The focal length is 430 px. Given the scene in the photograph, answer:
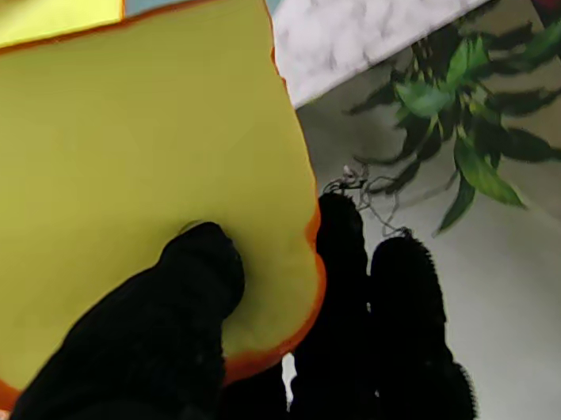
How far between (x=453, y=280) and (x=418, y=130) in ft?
0.701

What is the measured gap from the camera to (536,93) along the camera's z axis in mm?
607

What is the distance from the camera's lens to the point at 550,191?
1.928ft

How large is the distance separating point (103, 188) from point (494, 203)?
0.576 metres

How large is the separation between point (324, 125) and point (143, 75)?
536 mm

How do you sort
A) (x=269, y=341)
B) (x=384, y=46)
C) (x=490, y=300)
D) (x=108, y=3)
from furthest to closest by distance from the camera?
(x=490, y=300) → (x=384, y=46) → (x=108, y=3) → (x=269, y=341)

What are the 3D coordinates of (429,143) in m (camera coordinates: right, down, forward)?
(0.204, -0.092, 0.624)

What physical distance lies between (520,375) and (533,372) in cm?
1.5

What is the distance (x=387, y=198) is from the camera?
24.15 inches

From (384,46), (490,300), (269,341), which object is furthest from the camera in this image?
(490,300)

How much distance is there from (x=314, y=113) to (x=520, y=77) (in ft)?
0.902

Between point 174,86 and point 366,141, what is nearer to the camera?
point 174,86

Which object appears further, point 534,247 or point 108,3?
point 534,247

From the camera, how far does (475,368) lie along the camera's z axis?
0.566m

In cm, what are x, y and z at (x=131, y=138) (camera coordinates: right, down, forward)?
(-4.4, -2.1, 12.5)

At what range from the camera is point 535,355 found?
55.8 cm

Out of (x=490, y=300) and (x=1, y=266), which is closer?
(x=1, y=266)

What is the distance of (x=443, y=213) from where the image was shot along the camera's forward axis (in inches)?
23.65

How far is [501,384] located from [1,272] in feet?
1.972

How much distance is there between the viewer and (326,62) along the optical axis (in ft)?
1.296

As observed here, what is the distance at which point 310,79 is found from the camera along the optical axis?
0.413 meters

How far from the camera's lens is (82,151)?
125 mm

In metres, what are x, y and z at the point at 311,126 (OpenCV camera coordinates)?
(0.045, -0.122, 0.653)
